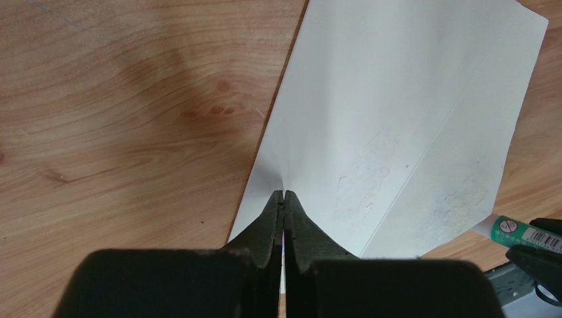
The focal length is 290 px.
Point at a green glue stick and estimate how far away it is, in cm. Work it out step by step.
Position in the image: (511, 233)
Edge pixels: (515, 244), (523, 222)
Span in the image = sqrt((523 - 515)^2 + (244 - 222)^2) = 23 px
Actual span: about 1.5 cm
Depth = focal length * actual span / span in the image = 290 * 1.5 / 23 = 18.9 cm
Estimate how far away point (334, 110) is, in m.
0.141
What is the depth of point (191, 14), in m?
0.101
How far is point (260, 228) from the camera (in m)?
0.093
